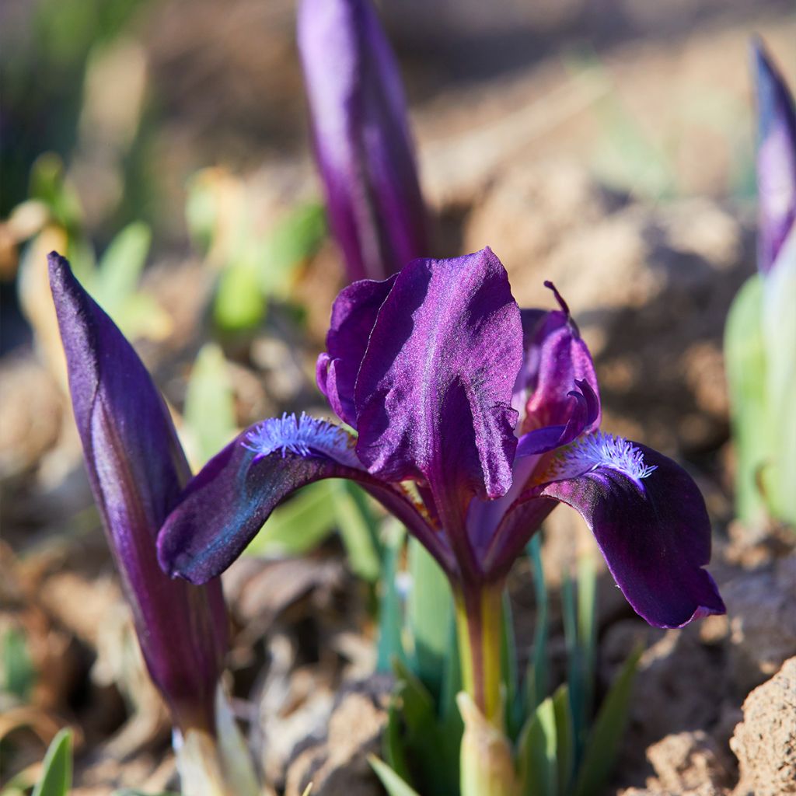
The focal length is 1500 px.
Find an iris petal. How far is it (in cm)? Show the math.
Location: (263, 490)
Edges: (165, 523), (394, 487)
Size in pixels = √((394 - 165)² + (523 - 487)²) = 232 px
Real size ≈ 2.3 cm
Depth = focal length · real size / size in pixels = 1500 · 2.3 / 232 = 14.9 cm
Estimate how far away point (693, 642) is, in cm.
18.8
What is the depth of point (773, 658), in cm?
17.2
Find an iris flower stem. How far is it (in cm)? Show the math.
Location: (481, 647)
Edges: (477, 588), (490, 723)
Size in pixels = √((490 - 477)² + (723 - 588)²) = 136 px
Real size ≈ 1.5 cm
Depth = focal length · real size / size in pixels = 1500 · 1.5 / 136 = 16.5 cm
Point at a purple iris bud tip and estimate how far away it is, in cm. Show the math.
Location: (140, 499)
Edges: (61, 256), (207, 730)
Size in pixels = √((207 - 61)² + (730 - 256)²) = 496 px
Real size ≈ 5.3 cm
Depth = focal length · real size / size in pixels = 1500 · 5.3 / 496 = 16.0 cm
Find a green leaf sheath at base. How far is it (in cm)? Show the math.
Location: (748, 396)
Edges: (746, 284), (751, 522)
Size in pixels = √((751 - 746)² + (522 - 284)²) = 238 px
Real size ≈ 3.5 cm
Depth = focal length · real size / size in pixels = 1500 · 3.5 / 238 = 22.1 cm
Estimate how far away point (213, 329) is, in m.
0.26
